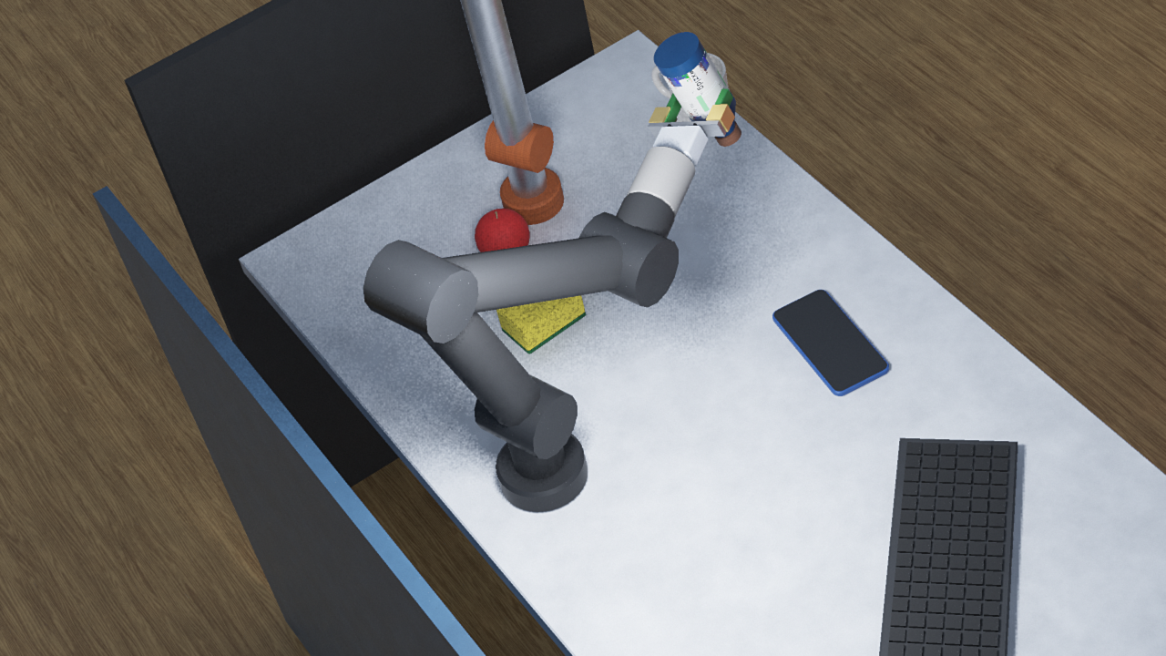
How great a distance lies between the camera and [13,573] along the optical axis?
11.593ft

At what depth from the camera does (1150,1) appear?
157.11 inches

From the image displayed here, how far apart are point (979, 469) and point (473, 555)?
1140 millimetres

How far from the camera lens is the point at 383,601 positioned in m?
2.422

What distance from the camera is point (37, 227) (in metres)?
4.062

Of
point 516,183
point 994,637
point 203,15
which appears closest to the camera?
point 994,637

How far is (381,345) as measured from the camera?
2.752 metres

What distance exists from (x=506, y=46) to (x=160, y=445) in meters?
1.284

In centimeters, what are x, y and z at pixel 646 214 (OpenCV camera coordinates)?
(6.8, -12.2, 241.2)

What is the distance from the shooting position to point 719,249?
9.087ft

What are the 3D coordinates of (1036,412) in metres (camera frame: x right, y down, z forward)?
(0.508, 0.095, 2.524)

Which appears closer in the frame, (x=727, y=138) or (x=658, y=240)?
(x=658, y=240)

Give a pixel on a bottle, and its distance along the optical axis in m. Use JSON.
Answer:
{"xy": [693, 79], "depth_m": 2.482}

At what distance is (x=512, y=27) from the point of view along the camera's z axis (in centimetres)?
316.9

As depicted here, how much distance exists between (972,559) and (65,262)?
6.936ft

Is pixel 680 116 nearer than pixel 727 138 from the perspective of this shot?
No

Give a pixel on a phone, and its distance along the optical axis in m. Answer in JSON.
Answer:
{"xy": [830, 343], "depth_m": 2.629}

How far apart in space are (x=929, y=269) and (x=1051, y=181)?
27.5 centimetres

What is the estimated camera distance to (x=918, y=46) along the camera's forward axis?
13.149 ft
